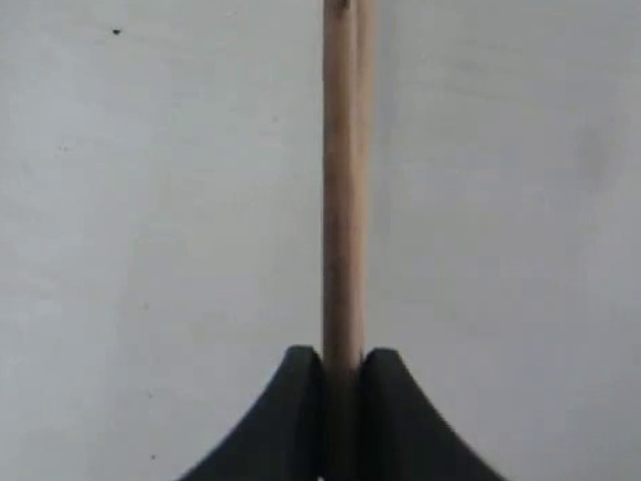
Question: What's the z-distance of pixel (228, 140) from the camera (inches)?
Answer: 7.1 in

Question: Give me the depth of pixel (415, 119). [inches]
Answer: 7.4 in

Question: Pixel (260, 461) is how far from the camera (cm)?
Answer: 8.0 cm

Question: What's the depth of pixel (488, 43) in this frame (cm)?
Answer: 18.8 cm

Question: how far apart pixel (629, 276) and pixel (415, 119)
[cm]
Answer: 8.1 cm

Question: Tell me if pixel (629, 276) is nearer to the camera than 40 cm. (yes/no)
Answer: Yes

